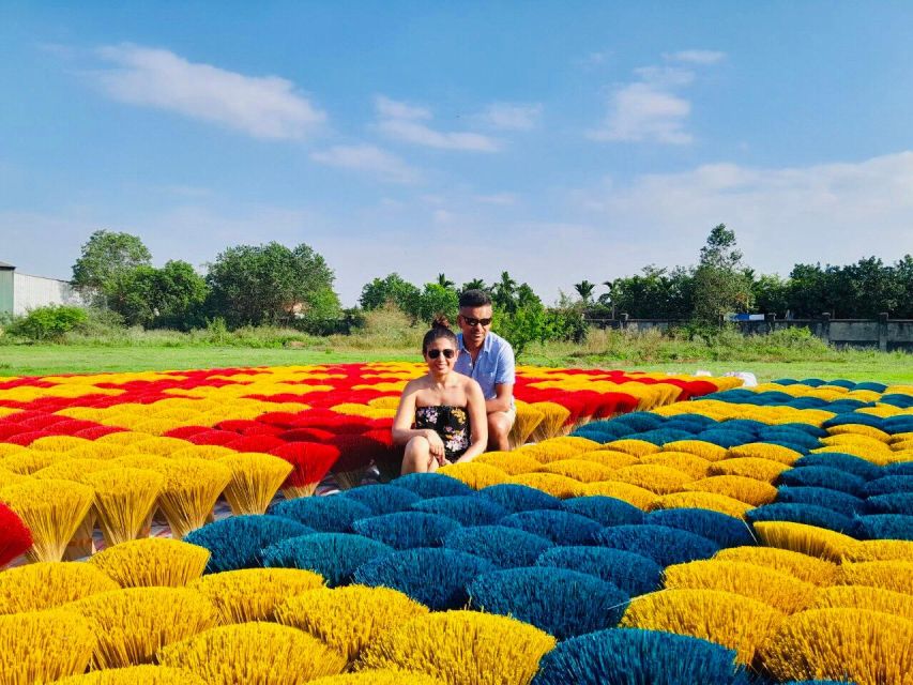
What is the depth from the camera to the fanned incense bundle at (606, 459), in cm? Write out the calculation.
Edge pixels: (580, 457), (639, 461)
Real span across the view: about 34.7 cm
Span in pixels = sqrt((639 - 580)^2 + (461 - 457)^2) = 59 px
Focal length: about 720 px
Depth = focal length * real span / span in pixels = 720 * 34.7 / 59 = 423.5 cm
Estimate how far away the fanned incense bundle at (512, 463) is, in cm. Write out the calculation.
Edge pixels: (475, 461), (541, 466)
Real span across the view: about 37.8 cm
Span in pixels = sqrt((541 - 475)^2 + (466 - 461)^2) = 66 px
Depth = focal length * real span / span in pixels = 720 * 37.8 / 66 = 412.4 cm
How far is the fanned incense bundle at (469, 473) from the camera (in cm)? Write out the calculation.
Edge pixels: (438, 472), (508, 477)
Real span across the view: about 37.2 cm
Span in pixels = sqrt((508 - 438)^2 + (477 - 472)^2) = 70 px
Depth = focal length * real span / span in pixels = 720 * 37.2 / 70 = 382.6 cm
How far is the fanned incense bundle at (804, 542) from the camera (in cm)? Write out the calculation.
Edge pixels: (752, 525), (851, 548)
Real span across the view: about 37.3 cm
Span in pixels = sqrt((851 - 752)^2 + (548 - 525)^2) = 102 px
Depth = focal length * real span / span in pixels = 720 * 37.3 / 102 = 263.3 cm
